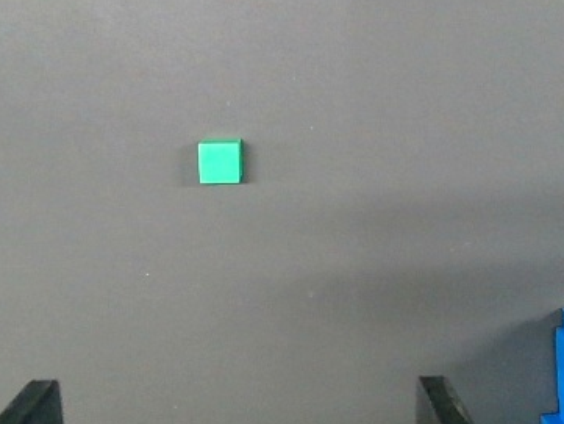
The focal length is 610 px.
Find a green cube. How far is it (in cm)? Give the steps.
Location: (221, 155)
Edges: (220, 140), (220, 183)
Span in the image = 183 − 140 = 43 px
True span ≈ 3.9 cm
Distance = focal length × true span / span in the image = 610 × 3.9 / 43 = 55.3 cm
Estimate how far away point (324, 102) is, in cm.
55.1
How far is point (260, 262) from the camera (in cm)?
58.5
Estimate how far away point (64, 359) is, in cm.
61.0
